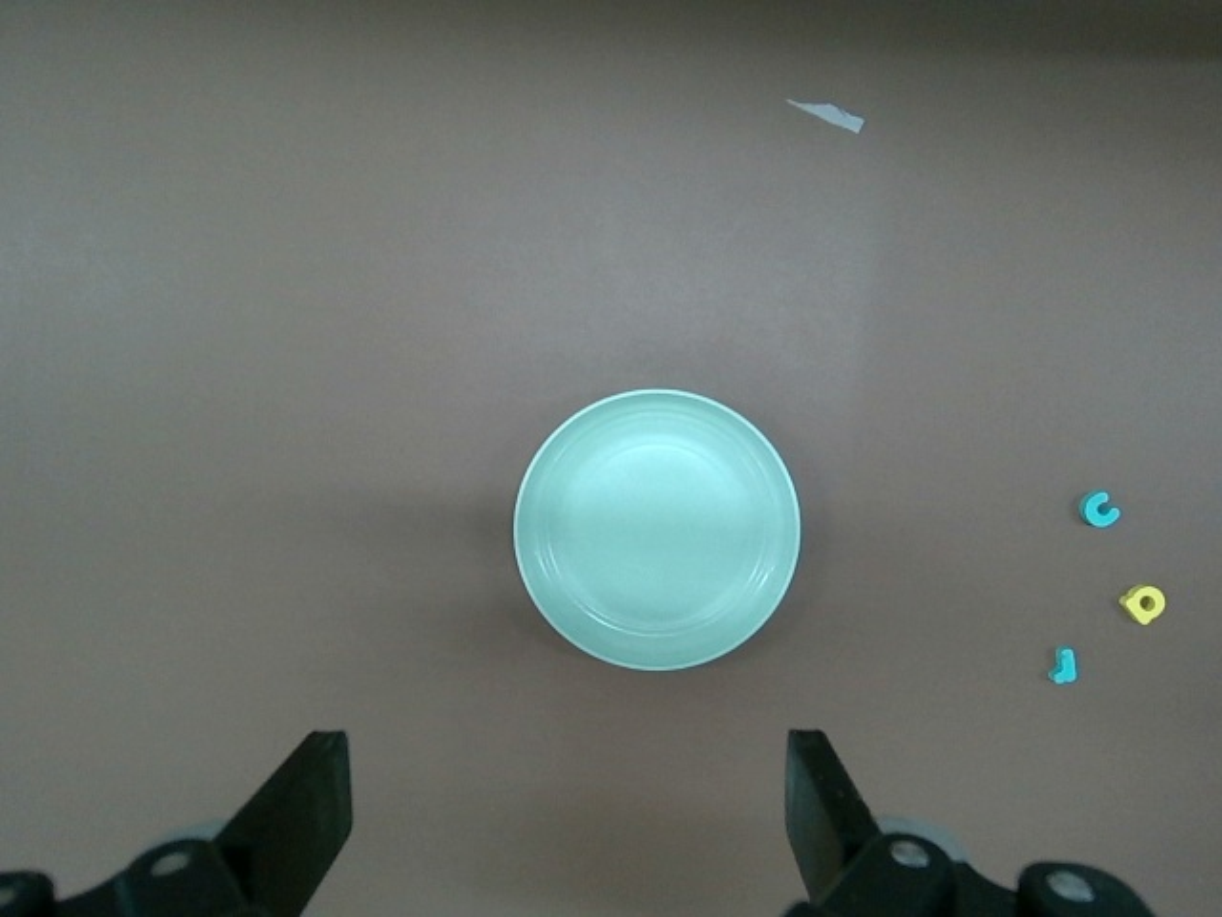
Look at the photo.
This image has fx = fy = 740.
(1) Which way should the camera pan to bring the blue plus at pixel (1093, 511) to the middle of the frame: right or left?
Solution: right
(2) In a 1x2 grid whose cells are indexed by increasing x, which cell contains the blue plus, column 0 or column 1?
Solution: column 1
